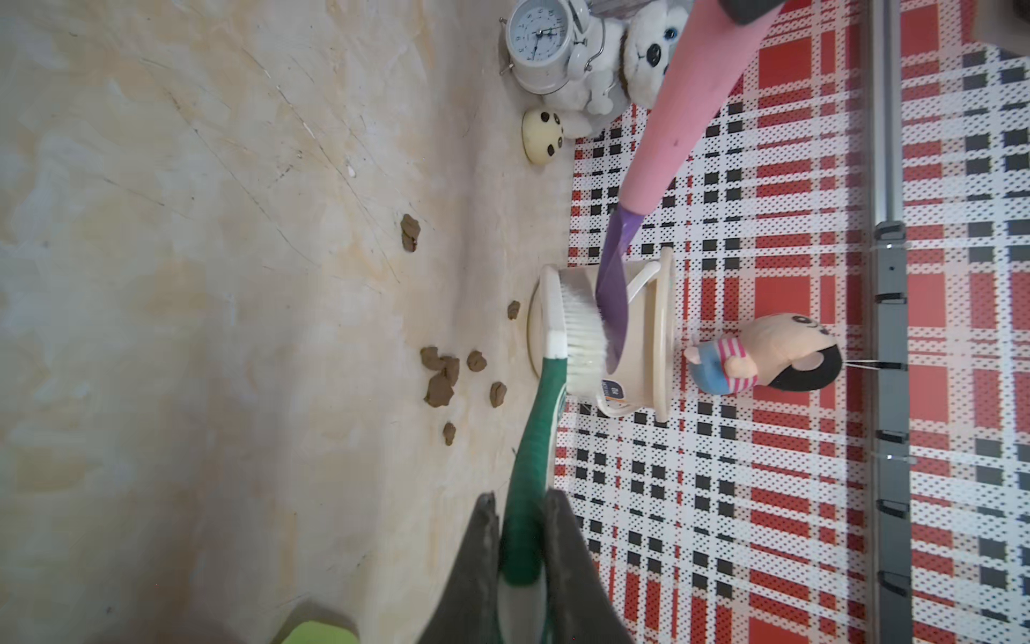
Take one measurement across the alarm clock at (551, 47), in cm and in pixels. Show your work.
True size ≈ 8.7 cm
Edges: (507, 47), (586, 47)
Size in pixels = 586 − 507 = 79 px
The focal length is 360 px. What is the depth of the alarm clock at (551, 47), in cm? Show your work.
Distance = focal length × true size ÷ size in pixels = 360 × 8.7 ÷ 79 = 39.6 cm
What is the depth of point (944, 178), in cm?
47.9
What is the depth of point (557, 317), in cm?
16.6
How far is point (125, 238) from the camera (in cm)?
15.0
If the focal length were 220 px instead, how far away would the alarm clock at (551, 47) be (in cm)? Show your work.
Distance = focal length × true size ÷ size in pixels = 220 × 8.7 ÷ 79 = 24.2 cm
